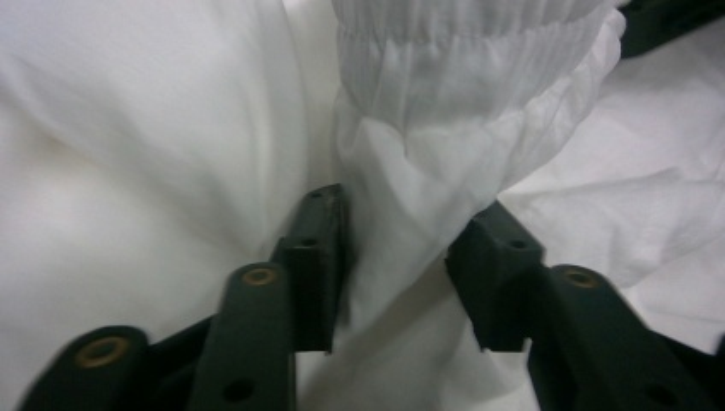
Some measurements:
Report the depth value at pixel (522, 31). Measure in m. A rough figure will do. 0.07
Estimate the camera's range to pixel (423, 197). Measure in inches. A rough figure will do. 3
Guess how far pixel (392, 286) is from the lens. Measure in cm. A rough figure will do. 9
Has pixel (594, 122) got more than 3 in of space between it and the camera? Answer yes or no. yes
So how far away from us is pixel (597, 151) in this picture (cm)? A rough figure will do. 16
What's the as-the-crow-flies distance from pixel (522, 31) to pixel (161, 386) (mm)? 91
